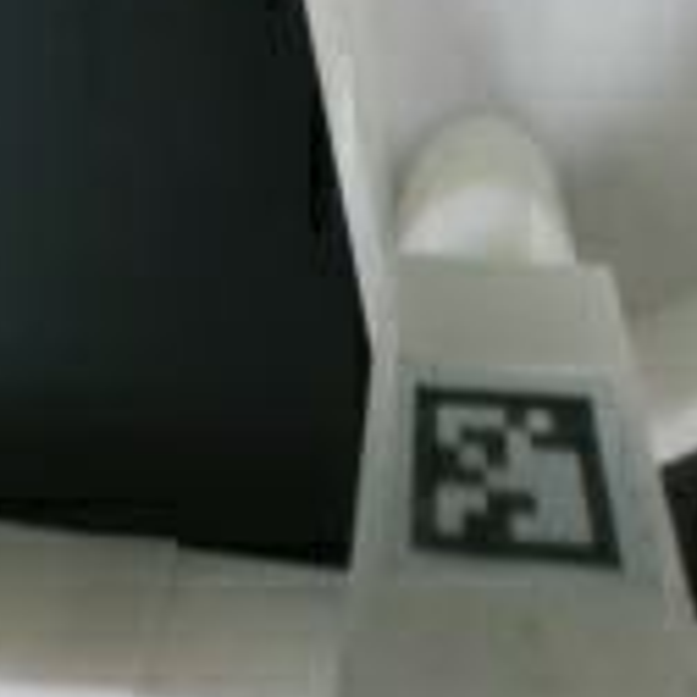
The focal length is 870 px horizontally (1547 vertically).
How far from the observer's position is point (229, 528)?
0.177 meters

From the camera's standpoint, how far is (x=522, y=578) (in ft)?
0.253

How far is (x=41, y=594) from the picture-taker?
16.7cm

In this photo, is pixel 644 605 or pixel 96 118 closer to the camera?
pixel 644 605

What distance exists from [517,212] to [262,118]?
0.168 feet

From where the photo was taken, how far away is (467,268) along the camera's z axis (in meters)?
0.113

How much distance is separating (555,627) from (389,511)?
1.7 cm

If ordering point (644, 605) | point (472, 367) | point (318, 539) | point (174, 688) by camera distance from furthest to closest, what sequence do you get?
point (318, 539)
point (174, 688)
point (472, 367)
point (644, 605)

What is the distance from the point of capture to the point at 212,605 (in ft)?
0.548

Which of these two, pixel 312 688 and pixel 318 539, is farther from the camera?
pixel 318 539

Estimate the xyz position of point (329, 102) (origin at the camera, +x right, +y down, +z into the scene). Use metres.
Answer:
(-0.003, -0.020, 0.130)

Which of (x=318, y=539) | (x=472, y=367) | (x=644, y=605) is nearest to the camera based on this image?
(x=644, y=605)

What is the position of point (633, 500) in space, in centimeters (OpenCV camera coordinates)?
(2.8, 0.8, 8.4)

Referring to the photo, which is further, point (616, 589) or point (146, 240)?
point (146, 240)

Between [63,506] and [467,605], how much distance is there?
0.124 m

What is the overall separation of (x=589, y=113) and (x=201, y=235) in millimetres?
71

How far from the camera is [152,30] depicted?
0.158 metres

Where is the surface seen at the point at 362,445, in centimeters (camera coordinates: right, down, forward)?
(0.3, 1.1, 17.0)

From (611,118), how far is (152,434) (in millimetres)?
93

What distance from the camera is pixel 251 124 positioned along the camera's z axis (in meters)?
0.159

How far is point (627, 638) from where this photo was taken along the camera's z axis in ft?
0.236

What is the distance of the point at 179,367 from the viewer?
0.171 metres
